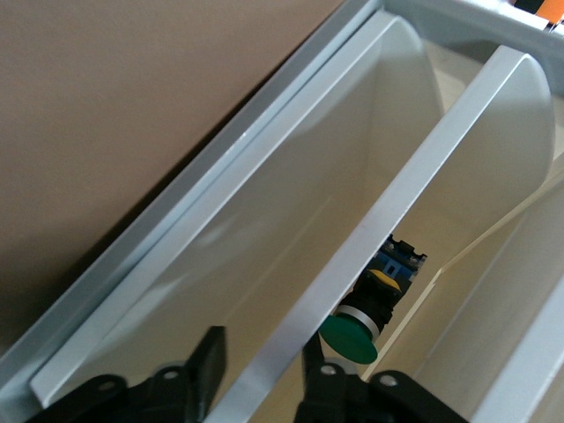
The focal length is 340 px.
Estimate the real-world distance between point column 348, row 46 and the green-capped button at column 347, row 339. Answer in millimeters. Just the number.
157

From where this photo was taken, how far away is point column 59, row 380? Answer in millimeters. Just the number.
145

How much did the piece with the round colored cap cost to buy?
Can't tell from the photo.

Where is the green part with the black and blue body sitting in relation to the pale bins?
It is inside one of the pale bins, next to a dividing wall.

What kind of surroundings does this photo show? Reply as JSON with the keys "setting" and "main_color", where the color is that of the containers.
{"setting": "a row of open storage bins or compartments", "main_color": "white"}

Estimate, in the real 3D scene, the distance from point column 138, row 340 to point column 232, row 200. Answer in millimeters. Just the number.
87

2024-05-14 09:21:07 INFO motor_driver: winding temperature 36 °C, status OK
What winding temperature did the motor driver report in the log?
The motor driver reported a winding temperature of 36 °C.

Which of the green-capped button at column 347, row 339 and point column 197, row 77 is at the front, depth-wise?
point column 197, row 77

